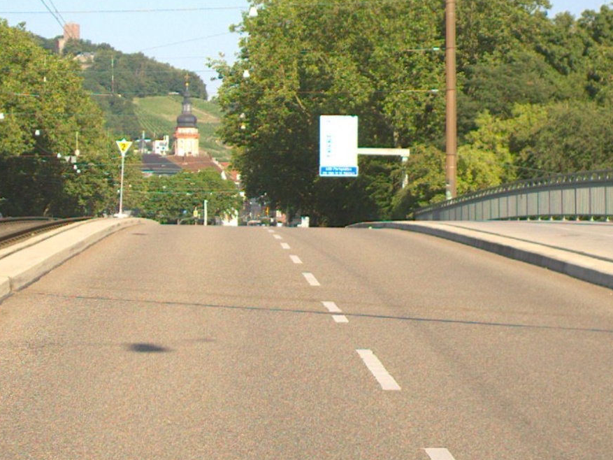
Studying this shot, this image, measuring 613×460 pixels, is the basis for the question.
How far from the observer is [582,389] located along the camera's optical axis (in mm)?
15144

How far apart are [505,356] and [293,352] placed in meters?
1.54

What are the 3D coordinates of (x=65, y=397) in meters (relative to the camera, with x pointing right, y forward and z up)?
(-1.45, 14.36, -1.00)

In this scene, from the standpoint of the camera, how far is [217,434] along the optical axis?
41.6ft

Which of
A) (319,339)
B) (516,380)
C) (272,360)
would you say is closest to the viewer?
(516,380)

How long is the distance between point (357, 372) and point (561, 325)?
485 cm

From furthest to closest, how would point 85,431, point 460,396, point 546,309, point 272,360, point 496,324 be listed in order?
point 546,309
point 496,324
point 272,360
point 460,396
point 85,431

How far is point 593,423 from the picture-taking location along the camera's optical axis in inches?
523

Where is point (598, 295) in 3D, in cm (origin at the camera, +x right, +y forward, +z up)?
(305, 2510, -68)

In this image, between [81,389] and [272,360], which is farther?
[272,360]

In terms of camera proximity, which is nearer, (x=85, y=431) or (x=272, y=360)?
(x=85, y=431)

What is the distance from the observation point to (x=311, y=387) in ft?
49.3

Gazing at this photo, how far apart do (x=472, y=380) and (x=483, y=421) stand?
93.4 inches

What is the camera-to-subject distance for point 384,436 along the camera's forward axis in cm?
1262

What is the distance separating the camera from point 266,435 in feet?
41.3

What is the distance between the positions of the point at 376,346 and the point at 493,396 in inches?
146

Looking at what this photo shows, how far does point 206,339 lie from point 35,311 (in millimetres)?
3473

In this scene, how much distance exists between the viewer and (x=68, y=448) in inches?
472

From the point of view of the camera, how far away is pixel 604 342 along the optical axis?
18.9m

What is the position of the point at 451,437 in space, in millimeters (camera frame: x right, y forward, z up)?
(762, 12613, -1082)

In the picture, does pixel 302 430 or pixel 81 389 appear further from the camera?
pixel 81 389

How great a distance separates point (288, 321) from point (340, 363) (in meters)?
3.98

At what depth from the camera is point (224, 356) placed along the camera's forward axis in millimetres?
17235
